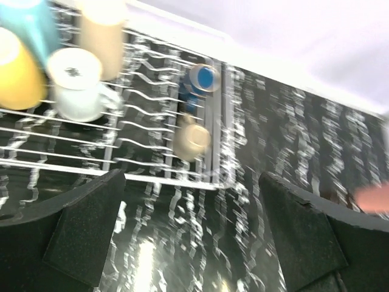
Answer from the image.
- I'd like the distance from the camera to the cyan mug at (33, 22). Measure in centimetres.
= 32.9
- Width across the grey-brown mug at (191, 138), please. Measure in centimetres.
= 6.3
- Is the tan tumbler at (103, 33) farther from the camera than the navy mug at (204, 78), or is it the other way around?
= navy mug
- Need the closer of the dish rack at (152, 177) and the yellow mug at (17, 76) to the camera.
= yellow mug
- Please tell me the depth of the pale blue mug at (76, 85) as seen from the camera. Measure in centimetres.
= 32.1
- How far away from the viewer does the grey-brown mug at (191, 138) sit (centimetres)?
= 41.2
